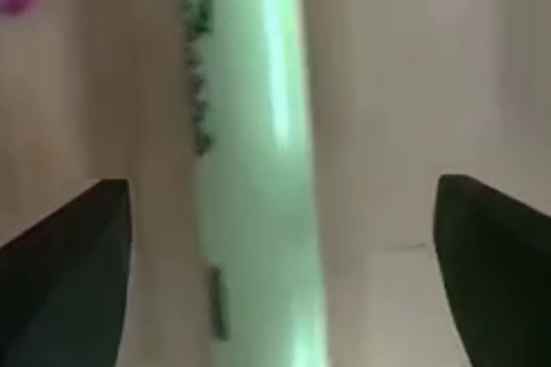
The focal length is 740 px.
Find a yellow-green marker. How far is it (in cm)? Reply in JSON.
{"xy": [243, 125], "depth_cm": 10.3}
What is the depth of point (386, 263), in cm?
12.5
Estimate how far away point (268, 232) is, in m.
0.104
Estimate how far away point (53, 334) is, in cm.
7.1
